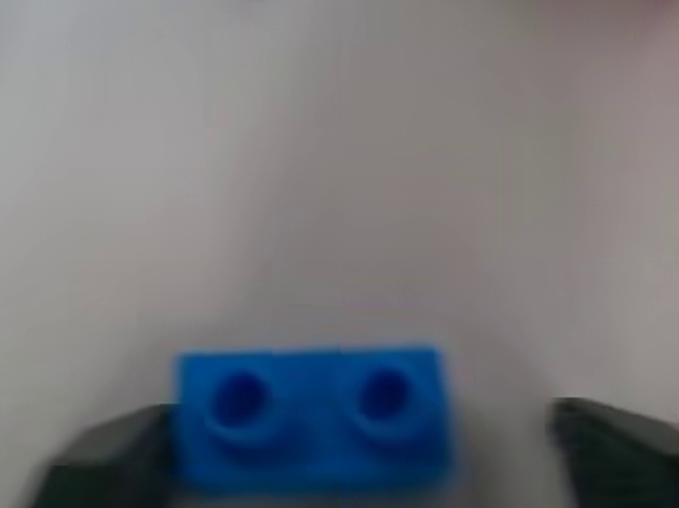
<question>In this picture, how far from the camera is the small blue block?
A) 67 centimeters
B) 10 centimeters
C) 36 centimeters
D) 19 centimeters</question>
<answer>B</answer>
<question>The small blue block length?
A) 1 centimeter
B) 3 centimeters
C) 2 centimeters</question>
<answer>B</answer>
